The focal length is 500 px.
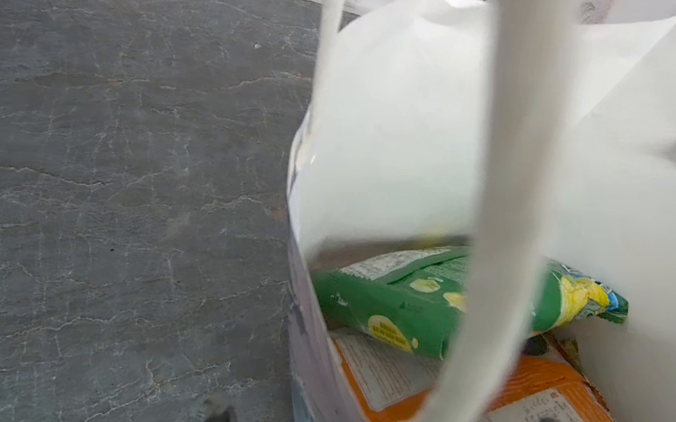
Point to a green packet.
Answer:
(425, 292)

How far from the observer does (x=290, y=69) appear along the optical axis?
49.1cm

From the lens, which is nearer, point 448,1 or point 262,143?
point 448,1

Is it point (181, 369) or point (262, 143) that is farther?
point (262, 143)

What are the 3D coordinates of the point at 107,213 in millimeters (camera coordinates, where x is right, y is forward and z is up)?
(-163, 374, 1)

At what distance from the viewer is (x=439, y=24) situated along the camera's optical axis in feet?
0.52

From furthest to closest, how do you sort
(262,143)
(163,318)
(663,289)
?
(262,143)
(163,318)
(663,289)

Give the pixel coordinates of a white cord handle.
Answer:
(525, 102)

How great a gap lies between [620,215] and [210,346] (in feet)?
0.85

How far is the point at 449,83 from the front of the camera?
0.594ft

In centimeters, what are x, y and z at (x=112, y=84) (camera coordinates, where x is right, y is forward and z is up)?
(-18.9, 43.2, 10.3)

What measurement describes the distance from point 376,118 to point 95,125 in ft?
1.00

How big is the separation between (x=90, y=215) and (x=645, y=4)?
25.14 inches

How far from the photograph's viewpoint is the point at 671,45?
17.7cm

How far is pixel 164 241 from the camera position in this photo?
1.222ft

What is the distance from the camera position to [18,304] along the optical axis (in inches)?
13.07

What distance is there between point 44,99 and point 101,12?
109 mm

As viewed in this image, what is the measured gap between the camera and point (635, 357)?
0.25m

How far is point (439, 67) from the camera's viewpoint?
0.17 metres
